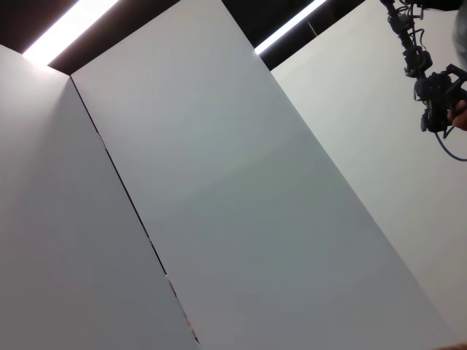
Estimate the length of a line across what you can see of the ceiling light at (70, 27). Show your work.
Actual size ≈ 20.2 cm
Endpoints: (61, 17), (78, 36)
Size in the image = √((78 − 61)² + (36 − 17)²) = 25 px
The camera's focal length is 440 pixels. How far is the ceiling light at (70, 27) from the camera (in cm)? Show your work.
Distance from the camera = focal length × actual size / size in the image = 440 × 20.2 / 25 = 355.5 cm
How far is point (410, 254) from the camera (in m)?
2.195
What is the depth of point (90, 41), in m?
3.741
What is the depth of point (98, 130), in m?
1.123
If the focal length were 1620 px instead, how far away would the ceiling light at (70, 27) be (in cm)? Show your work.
Distance from the camera = focal length × actual size / size in the image = 1620 × 20.2 / 25 = 1309.0 cm
